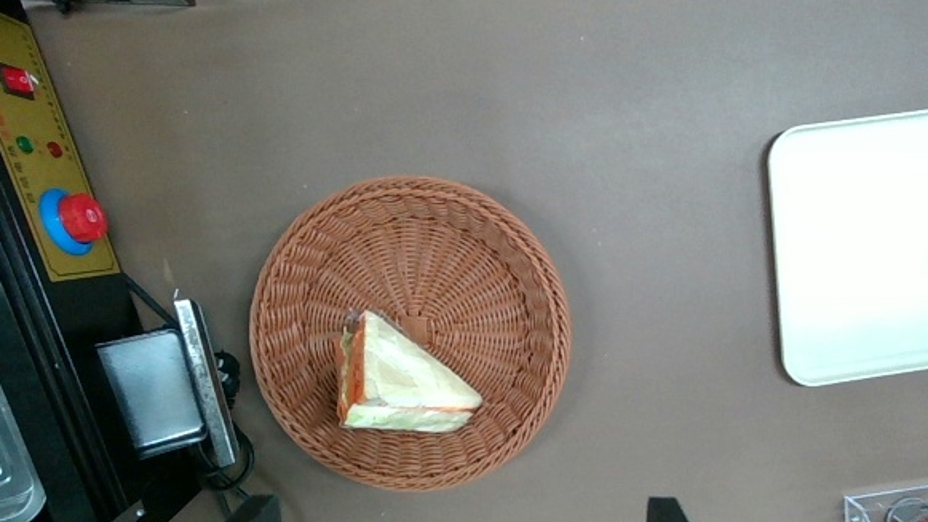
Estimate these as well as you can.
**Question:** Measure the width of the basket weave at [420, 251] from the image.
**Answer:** 29.0cm.

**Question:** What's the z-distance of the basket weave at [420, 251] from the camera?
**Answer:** 59.4cm.

